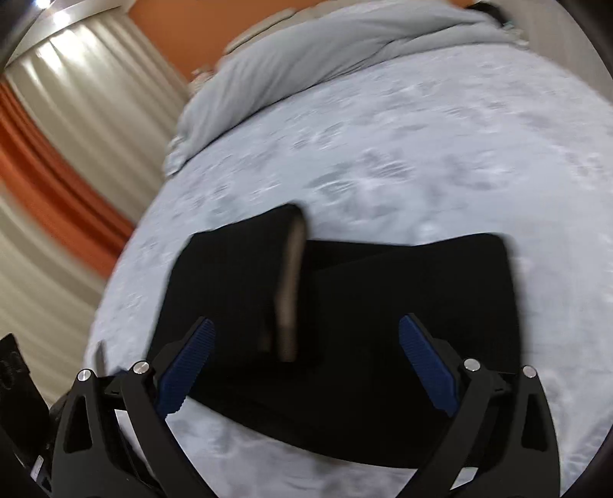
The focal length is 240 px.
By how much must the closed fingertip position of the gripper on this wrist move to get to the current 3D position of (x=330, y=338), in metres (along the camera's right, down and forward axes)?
(0.019, 0.035, 0.047)

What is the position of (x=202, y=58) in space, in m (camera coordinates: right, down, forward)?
(-0.910, -1.678, 1.429)

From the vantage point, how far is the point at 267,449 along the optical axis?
0.153 meters

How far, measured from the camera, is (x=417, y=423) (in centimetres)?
11.0

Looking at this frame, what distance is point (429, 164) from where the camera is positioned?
251 mm

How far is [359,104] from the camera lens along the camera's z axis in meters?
0.445

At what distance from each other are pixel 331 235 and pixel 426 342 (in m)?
0.187

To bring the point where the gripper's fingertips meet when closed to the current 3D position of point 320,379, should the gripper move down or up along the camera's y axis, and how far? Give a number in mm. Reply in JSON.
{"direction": "down", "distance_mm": 64}

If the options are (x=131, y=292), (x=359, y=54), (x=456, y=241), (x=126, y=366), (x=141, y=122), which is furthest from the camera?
(x=141, y=122)

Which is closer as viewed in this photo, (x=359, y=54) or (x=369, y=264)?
(x=369, y=264)

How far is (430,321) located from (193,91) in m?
2.300

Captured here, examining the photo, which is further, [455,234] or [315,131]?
[315,131]

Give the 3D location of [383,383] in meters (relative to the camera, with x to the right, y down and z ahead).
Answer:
(0.054, 0.094, 0.138)

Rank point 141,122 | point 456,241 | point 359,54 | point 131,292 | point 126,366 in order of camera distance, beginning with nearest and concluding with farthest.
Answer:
point 456,241
point 126,366
point 131,292
point 359,54
point 141,122

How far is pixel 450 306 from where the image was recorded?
143 mm

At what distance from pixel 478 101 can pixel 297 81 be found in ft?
2.074

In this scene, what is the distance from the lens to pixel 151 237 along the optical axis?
612 millimetres

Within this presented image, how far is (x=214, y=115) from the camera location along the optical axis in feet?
2.596

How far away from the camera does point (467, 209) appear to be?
0.634ft

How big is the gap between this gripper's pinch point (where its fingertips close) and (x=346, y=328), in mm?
61

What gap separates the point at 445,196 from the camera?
215 mm

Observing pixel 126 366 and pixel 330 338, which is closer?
pixel 330 338

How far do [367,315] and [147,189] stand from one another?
66.50 inches

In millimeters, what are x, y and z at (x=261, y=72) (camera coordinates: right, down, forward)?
(-154, -624, 664)

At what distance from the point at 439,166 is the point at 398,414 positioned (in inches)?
10.36

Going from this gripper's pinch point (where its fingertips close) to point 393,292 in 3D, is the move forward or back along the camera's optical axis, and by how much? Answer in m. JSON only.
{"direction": "forward", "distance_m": 0.043}

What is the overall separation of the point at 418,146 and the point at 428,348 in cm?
28.7
